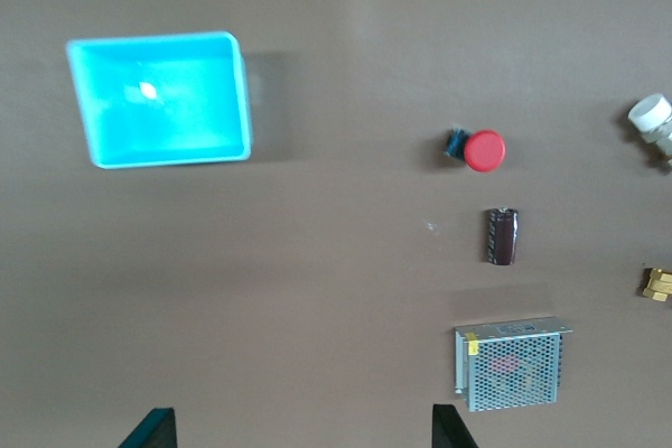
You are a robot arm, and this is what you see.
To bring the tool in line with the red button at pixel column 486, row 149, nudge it right.
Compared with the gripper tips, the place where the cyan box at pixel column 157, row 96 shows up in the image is higher.
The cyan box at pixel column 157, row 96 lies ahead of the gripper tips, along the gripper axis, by 12.0 inches.
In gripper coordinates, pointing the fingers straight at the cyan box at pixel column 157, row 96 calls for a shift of 6.9 inches left and 7.8 inches up.
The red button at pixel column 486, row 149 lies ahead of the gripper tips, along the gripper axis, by 9.9 inches.
